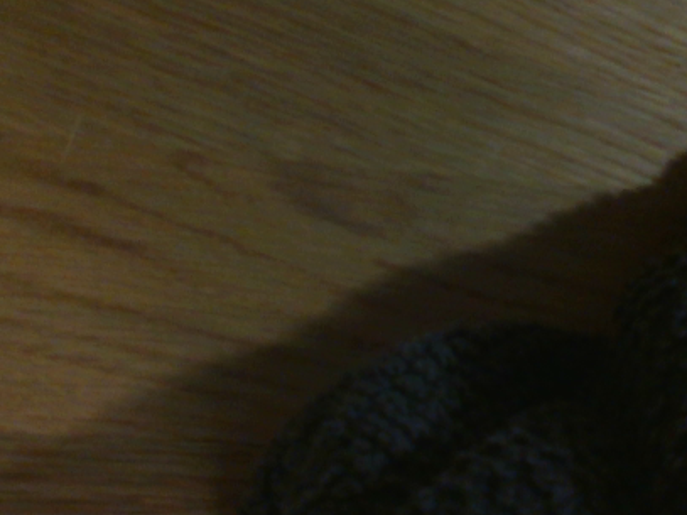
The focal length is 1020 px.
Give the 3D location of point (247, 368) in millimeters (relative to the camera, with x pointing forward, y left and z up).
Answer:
(178, 17, -19)

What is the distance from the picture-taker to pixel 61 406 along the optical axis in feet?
0.568

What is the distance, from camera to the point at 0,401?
17.2 centimetres

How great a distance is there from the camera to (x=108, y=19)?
7.40 inches

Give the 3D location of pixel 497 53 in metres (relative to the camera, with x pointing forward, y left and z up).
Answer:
(0.197, -0.030, 0.040)

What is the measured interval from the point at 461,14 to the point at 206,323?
0.254 ft

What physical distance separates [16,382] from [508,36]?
110mm

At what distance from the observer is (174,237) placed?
0.181m

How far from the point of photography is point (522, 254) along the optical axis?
189 millimetres

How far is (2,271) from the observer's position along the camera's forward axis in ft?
0.579

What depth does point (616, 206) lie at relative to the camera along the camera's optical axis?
194mm

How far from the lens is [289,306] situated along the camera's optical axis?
18.2cm

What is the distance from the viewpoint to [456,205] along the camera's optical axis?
0.190 metres

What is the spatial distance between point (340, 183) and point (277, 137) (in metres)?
0.014

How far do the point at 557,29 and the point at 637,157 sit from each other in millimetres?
30

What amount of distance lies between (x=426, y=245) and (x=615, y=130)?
45mm

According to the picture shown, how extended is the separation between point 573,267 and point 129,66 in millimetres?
90

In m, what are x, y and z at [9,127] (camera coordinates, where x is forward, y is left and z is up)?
(0.182, 0.059, 0.023)
